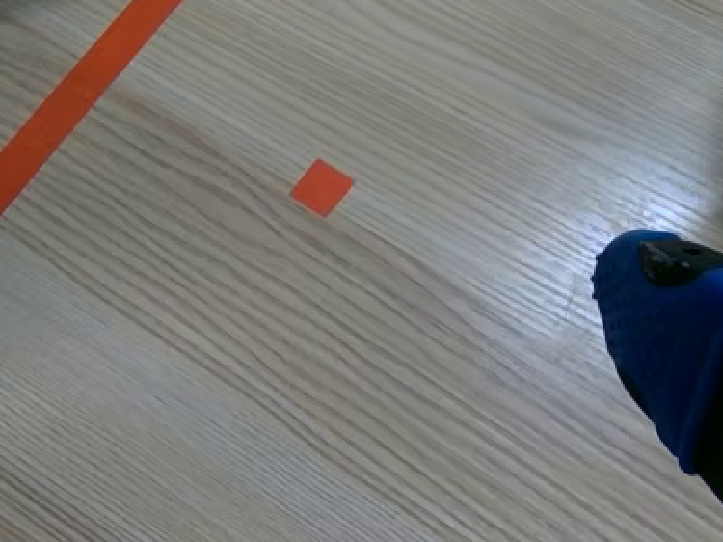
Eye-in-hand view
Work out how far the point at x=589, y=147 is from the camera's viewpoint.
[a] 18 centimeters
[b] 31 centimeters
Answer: [b]
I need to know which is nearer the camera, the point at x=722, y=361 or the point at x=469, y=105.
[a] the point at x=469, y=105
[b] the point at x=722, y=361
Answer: [b]
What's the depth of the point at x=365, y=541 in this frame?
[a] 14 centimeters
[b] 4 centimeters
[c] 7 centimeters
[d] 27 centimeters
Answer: [d]
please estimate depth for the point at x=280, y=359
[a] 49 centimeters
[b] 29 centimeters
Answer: [b]
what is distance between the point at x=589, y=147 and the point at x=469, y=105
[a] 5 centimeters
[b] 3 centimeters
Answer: [a]
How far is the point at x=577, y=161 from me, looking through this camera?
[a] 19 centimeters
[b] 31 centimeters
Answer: [b]
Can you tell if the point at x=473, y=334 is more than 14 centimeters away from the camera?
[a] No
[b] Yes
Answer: [b]
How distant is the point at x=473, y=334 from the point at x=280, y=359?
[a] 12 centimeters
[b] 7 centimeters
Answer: [b]
